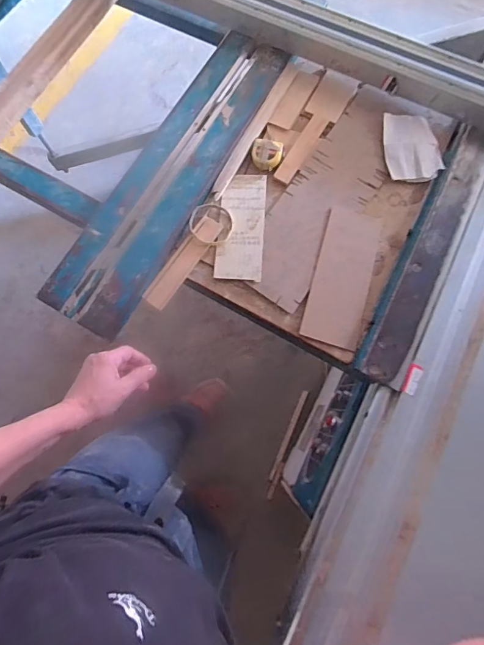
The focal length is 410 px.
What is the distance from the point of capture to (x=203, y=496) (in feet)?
4.26

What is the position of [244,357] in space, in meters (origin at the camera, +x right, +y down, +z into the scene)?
(0.006, 0.111, 1.418)

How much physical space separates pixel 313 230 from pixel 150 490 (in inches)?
19.15

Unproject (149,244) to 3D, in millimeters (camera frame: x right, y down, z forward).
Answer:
(-159, -135, 674)

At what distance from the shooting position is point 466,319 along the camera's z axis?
0.67 metres

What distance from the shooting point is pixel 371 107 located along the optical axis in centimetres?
74.5

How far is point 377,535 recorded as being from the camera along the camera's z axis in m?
0.61

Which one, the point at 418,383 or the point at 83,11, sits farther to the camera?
the point at 83,11

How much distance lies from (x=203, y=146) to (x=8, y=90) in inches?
16.57

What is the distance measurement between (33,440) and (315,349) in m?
0.43

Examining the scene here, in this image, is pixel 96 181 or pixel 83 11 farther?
pixel 96 181

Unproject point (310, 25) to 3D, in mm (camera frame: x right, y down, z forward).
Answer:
(131, -558, 698)

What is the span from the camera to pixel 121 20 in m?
1.57

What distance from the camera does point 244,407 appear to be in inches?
55.31

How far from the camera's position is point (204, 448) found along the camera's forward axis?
1345 mm

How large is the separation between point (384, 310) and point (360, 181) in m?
0.25

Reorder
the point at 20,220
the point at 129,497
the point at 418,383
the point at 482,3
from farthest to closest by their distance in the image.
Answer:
the point at 482,3 > the point at 20,220 > the point at 418,383 > the point at 129,497

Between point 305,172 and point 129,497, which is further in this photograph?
point 305,172

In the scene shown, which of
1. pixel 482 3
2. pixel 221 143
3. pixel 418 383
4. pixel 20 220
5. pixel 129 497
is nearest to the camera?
pixel 129 497

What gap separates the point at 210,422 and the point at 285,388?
27.3 centimetres

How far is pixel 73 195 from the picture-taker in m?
0.70

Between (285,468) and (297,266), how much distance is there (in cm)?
84.6

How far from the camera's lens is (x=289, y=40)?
731mm
